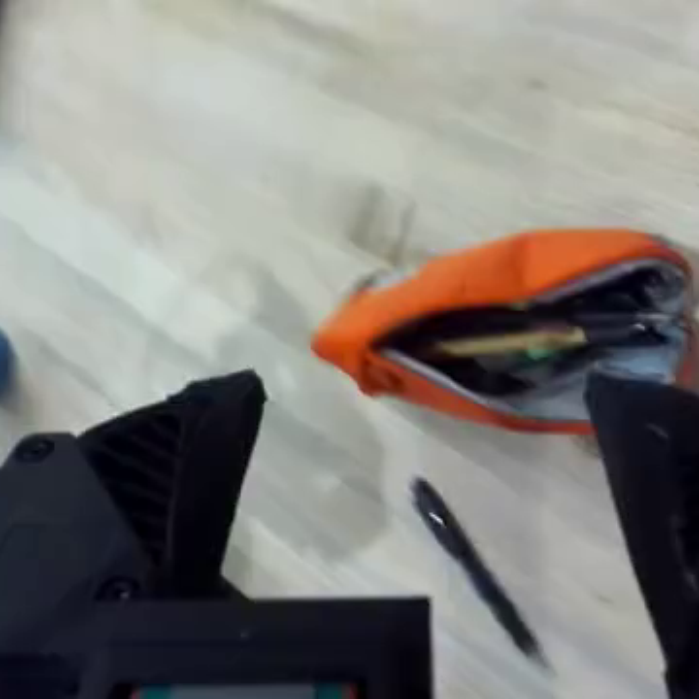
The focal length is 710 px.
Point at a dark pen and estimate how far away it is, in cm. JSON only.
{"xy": [443, 525], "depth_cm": 47.3}
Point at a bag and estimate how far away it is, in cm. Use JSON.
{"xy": [478, 338], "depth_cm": 42.6}
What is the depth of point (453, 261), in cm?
40.1
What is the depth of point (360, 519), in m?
0.511
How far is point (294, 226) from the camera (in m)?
0.534
